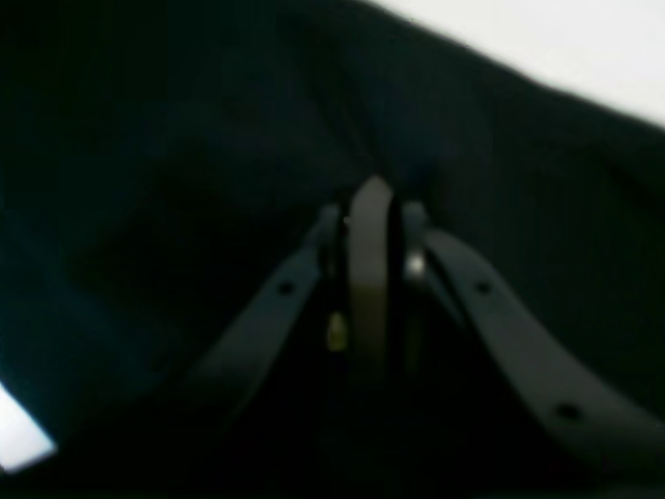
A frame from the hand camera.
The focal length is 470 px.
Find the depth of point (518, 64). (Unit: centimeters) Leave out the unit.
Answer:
15
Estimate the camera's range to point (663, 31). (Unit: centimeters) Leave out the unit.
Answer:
14
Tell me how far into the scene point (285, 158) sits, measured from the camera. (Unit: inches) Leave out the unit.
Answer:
6
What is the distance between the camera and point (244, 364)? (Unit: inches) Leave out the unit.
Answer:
3
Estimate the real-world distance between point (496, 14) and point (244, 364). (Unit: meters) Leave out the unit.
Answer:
0.15
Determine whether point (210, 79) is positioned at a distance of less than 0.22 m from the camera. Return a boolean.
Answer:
true
